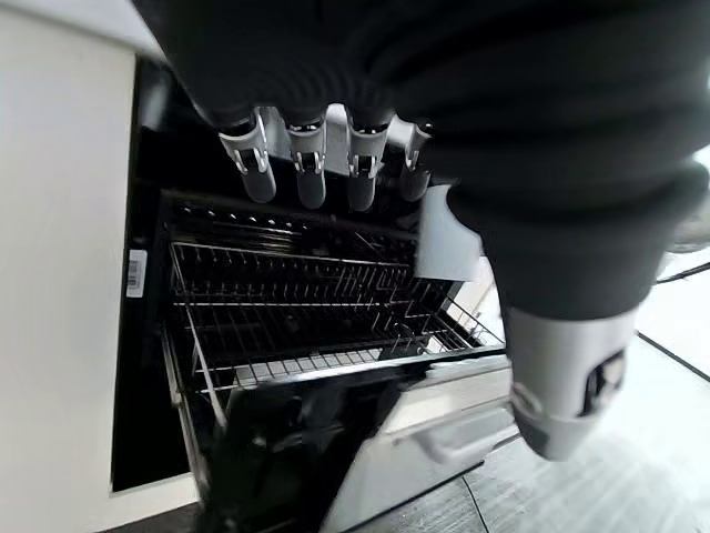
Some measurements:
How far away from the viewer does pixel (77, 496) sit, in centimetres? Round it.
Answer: 48 cm
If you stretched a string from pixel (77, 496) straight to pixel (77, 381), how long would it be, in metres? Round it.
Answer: 0.23 m
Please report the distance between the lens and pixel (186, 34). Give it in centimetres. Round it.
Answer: 7 cm
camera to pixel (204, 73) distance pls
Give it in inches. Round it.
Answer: 3 in
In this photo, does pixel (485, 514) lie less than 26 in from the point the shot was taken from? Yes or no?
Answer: No
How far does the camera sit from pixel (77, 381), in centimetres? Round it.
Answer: 39 cm
